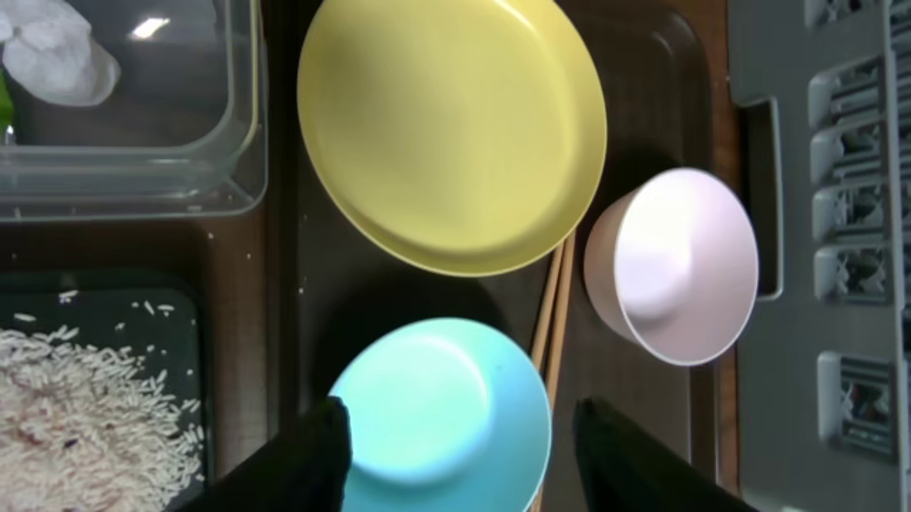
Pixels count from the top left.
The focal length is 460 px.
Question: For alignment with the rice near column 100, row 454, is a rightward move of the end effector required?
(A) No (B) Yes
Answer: A

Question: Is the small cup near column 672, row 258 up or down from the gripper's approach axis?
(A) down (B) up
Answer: A

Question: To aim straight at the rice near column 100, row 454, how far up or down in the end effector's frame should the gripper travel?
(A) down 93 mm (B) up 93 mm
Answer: A

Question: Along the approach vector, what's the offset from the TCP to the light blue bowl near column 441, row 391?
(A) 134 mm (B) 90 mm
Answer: A

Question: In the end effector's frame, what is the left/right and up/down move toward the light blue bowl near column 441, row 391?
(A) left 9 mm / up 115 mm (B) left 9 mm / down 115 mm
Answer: B

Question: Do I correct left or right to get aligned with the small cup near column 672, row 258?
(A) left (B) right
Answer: B

